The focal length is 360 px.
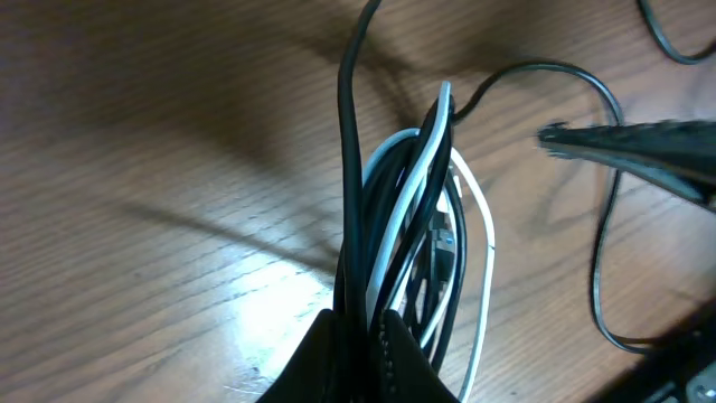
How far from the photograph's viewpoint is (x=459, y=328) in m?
0.226

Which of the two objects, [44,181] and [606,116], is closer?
[44,181]

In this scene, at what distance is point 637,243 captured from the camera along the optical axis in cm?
26.4

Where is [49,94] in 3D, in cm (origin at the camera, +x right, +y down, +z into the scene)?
(-12.4, -4.3, 14.4)

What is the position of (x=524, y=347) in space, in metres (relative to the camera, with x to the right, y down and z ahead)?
(0.111, 0.099, 0.246)

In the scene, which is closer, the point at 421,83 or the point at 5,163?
the point at 5,163

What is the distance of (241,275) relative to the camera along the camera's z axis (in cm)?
17.9

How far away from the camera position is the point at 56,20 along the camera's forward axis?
14.1cm

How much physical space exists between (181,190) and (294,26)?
9.2 cm

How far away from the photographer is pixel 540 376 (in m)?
0.256

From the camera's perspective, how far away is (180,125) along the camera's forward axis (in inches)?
6.30

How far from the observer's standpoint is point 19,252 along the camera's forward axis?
0.149 m

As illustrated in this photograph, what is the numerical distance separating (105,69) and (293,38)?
80 mm

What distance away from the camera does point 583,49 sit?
220 millimetres

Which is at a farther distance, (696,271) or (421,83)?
(696,271)

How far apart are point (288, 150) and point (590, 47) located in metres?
0.195

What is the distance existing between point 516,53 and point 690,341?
0.279 metres
